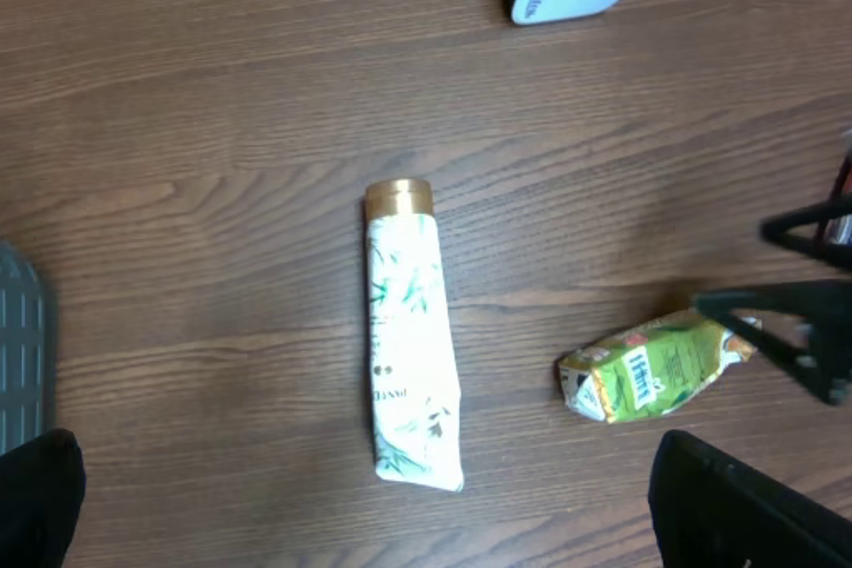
Width-wise, the white plastic tube seen at x=411, y=349 comes in at 53 millimeters.
The longest side of the white plastic tube seen at x=411, y=349 is approximately 202 millimeters.
In camera coordinates, the white plastic tube seen at x=411, y=349 has a depth of 356 millimeters.
